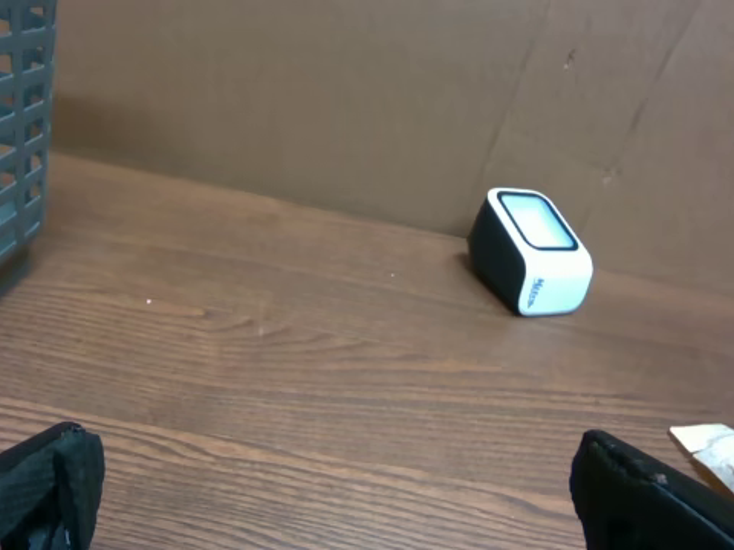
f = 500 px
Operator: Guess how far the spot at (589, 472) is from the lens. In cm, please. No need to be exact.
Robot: It's about 9 cm away.
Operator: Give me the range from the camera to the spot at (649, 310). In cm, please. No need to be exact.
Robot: It's about 59 cm away.
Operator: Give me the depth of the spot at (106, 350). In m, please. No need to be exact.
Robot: Somewhere near 0.33 m.
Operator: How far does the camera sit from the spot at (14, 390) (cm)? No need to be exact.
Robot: 28 cm, roughly.
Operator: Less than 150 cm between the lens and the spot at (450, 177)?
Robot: yes
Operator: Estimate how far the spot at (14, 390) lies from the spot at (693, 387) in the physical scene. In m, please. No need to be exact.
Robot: That's roughly 0.54 m.
